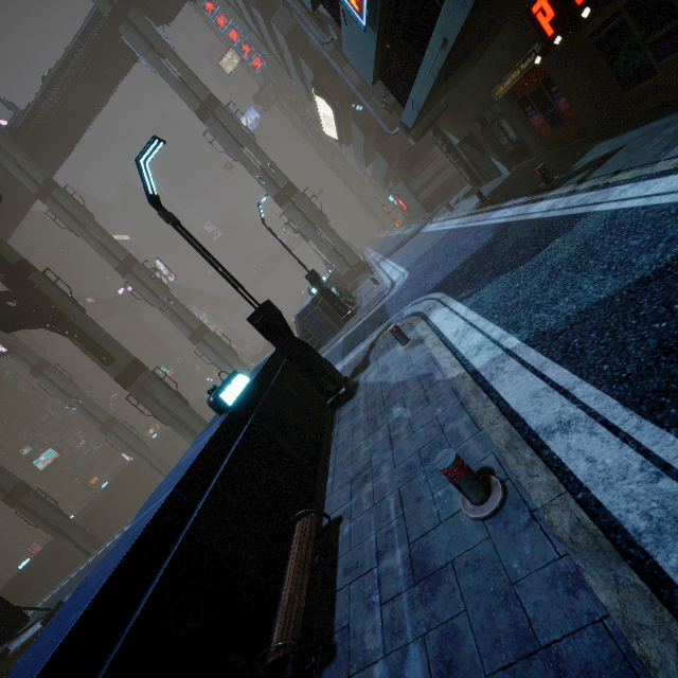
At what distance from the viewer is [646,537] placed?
2197mm

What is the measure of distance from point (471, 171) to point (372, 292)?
868 cm

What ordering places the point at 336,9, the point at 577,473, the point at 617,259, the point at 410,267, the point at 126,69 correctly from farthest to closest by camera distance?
the point at 126,69 > the point at 410,267 > the point at 336,9 > the point at 617,259 > the point at 577,473

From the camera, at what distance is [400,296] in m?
12.5

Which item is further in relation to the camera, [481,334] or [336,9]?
[336,9]

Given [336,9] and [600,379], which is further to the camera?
[336,9]

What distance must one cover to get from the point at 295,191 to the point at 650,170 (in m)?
27.0

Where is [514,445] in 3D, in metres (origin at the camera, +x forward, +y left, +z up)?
(3.47, -1.80, -1.09)

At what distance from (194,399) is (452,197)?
209ft

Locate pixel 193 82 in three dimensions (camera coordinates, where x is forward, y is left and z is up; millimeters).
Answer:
(27344, 11749, 20721)

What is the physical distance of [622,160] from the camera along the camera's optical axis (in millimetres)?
6965

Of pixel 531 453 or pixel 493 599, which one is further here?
pixel 531 453

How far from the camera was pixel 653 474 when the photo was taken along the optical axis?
2414 mm

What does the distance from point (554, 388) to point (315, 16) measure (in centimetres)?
2023

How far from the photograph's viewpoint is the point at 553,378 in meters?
3.81

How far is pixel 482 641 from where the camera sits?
7.86ft

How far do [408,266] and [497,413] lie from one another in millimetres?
13009

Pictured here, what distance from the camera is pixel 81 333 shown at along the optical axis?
866 inches

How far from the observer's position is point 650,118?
7609 mm

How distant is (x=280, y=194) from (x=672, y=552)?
3144cm

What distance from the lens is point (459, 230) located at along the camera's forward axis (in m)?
13.9

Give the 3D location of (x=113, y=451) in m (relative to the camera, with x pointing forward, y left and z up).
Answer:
(64.69, 42.96, -21.53)

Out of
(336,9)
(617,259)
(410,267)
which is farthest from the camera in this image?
(410,267)
